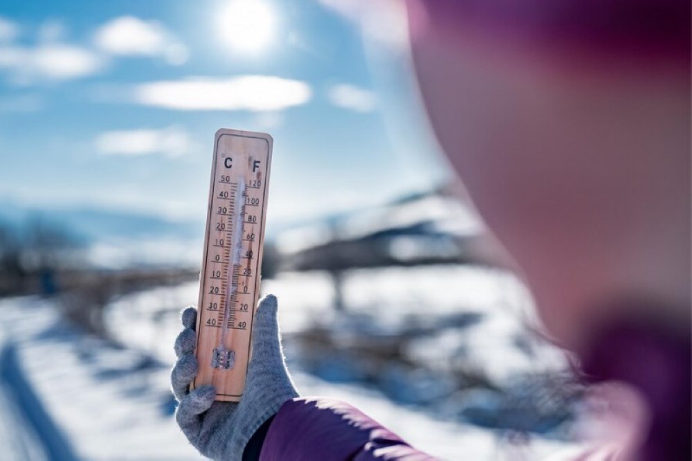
Prompt: Tell me the actual length of the fahrenheit scale at (x=232, y=260). (in cm) Return JSON.
Response: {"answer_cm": 19.9}

Prompt: What depth does the camera see the fahrenheit scale at (x=232, y=260) at? (in cm) Return JSON.
Response: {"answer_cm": 78.0}

Prompt: Can I get the width of the fahrenheit scale at (x=232, y=260)? (in cm) Return JSON.
Response: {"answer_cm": 4.2}

Prompt: Give me the width of the thumb of glove at (x=266, y=333), please. (in cm) Return JSON.
Response: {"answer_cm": 2.0}

Prompt: How far is the thumb of glove at (x=266, y=333) from where the picture was taken? (in cm) Return JSON.
Response: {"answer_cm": 78.2}

